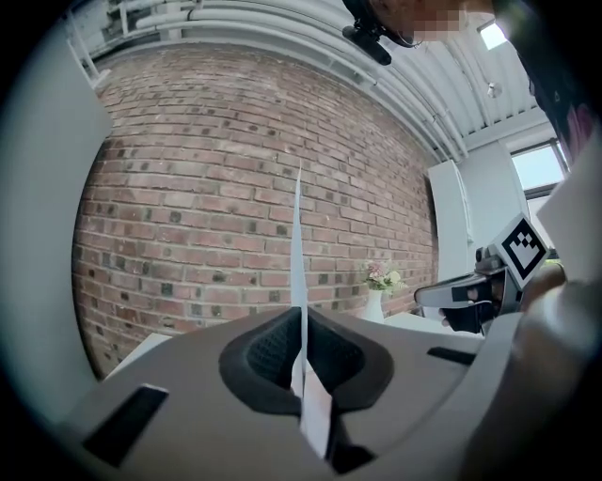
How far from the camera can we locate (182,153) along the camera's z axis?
400mm

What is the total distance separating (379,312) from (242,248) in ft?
1.879

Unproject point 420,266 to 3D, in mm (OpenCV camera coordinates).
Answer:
(953, 227, 922)

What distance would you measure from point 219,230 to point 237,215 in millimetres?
80

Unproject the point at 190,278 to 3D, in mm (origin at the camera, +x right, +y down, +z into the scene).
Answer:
(-356, 133, 388)

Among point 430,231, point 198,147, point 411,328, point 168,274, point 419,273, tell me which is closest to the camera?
point 168,274

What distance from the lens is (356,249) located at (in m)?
0.653

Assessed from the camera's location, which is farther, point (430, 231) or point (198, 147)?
point (430, 231)

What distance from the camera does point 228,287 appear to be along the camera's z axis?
43.3 centimetres

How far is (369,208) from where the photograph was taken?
0.719 metres

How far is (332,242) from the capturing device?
603 millimetres

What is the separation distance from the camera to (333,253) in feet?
1.969

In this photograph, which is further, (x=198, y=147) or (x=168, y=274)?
(x=198, y=147)

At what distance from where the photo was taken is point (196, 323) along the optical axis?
1.231 ft

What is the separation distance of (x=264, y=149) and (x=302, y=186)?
0.220 m

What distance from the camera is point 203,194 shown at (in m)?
0.427

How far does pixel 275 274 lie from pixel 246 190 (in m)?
0.323

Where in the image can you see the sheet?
[298,234]
